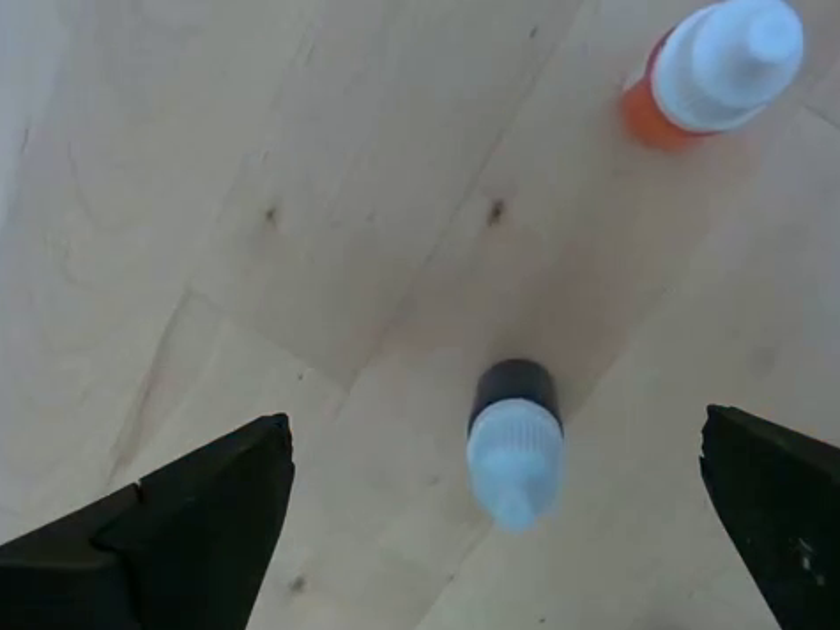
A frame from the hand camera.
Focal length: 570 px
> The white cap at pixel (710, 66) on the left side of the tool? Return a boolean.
False
